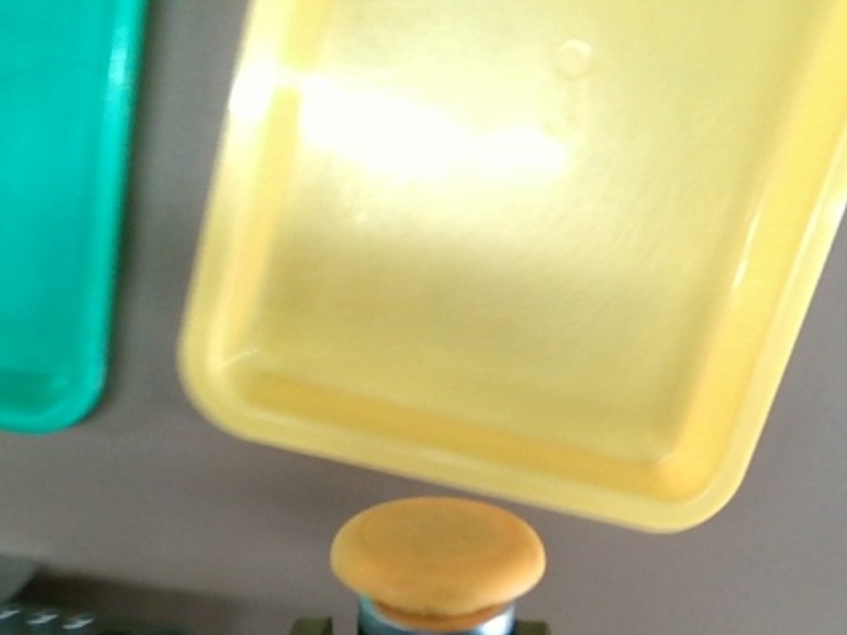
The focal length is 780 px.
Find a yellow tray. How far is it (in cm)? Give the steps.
Pixel: (544, 144)
Edge pixels: (232, 95), (836, 224)
Apparent size = sqrt((836 - 232)**2 + (224 - 95)**2) = 618 px
Real size ~ 26.7 cm
Depth = focal length * real size / apparent size = 780 * 26.7 / 618 = 33.7 cm
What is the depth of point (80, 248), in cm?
33.7
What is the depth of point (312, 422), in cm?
34.6
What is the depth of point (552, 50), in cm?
34.0
